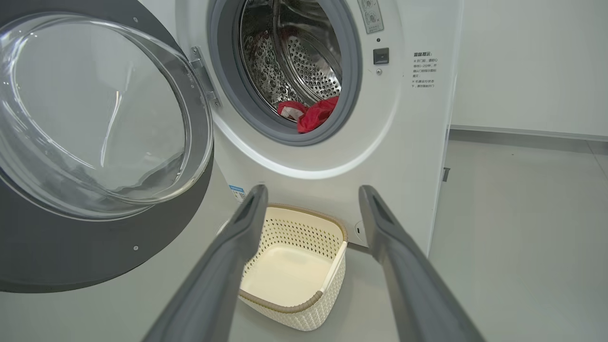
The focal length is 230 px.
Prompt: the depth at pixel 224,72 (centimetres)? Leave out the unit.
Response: 50.7

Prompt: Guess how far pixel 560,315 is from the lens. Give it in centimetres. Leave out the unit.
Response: 41.9

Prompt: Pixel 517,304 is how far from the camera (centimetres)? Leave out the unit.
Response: 45.3

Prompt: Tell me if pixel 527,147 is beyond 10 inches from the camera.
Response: Yes

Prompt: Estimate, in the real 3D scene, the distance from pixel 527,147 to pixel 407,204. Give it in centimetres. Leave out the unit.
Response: 76.9

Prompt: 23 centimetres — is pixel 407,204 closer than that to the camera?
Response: No

